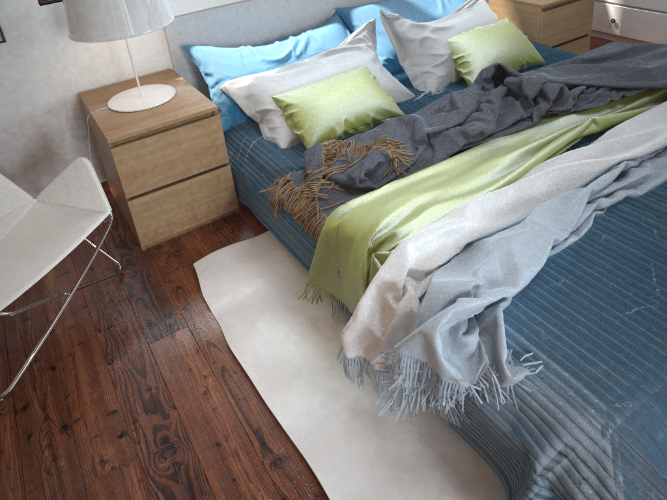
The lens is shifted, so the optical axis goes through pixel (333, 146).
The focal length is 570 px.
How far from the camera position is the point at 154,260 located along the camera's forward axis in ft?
7.35

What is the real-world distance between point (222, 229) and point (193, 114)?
20.3 inches

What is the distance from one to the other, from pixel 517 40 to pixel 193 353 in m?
2.01

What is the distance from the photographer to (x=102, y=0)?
2.02m

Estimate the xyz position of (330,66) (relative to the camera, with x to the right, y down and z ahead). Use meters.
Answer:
(-0.01, -0.36, 2.52)

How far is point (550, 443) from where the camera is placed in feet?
3.82

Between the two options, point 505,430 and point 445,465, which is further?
point 445,465

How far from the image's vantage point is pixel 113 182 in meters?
2.46

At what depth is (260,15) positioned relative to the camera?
9.31ft

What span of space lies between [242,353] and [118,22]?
1.23m

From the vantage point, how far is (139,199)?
2.19m

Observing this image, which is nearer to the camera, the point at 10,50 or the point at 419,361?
the point at 419,361

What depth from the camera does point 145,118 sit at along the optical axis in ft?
7.21

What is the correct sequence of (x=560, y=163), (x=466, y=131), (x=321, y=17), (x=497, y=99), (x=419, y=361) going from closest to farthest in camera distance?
1. (x=419, y=361)
2. (x=560, y=163)
3. (x=466, y=131)
4. (x=497, y=99)
5. (x=321, y=17)

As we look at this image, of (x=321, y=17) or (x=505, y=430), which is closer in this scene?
(x=505, y=430)

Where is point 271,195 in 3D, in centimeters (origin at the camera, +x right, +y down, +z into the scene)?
(-24, 19, 216)

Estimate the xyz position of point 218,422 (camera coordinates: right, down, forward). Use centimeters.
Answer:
(-32, 76, 157)

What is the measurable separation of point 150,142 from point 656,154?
72.1 inches

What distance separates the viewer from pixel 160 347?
1836 mm

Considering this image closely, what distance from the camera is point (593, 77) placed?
2298 mm

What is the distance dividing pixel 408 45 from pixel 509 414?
186 cm

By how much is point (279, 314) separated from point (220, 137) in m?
0.77

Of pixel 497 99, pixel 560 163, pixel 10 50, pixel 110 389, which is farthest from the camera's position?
pixel 10 50
